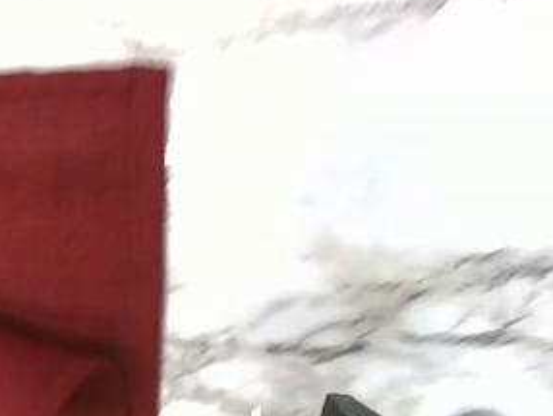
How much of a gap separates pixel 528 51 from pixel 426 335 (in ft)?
0.274

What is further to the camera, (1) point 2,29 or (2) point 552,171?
(1) point 2,29

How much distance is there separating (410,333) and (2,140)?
0.145m

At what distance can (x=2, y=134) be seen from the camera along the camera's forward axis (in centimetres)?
24.8

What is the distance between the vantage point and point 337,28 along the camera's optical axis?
231mm

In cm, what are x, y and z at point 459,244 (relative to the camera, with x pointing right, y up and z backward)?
(5.2, -1.1, -23.1)

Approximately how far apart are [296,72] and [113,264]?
0.083 metres

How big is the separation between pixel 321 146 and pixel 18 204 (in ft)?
0.332

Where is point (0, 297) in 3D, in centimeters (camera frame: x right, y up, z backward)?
(-9.5, -3.0, -25.1)

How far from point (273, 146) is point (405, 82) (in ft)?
0.134

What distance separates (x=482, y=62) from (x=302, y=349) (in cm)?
9.7

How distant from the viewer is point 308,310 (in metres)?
0.239

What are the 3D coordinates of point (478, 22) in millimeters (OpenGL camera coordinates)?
(54, 49, -226)

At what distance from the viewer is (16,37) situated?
246 mm

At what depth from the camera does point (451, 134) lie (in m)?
0.229

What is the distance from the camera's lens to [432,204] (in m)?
0.231

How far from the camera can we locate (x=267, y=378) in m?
0.243

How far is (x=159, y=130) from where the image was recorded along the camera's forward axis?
0.240 metres

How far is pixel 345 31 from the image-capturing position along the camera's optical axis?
231 mm
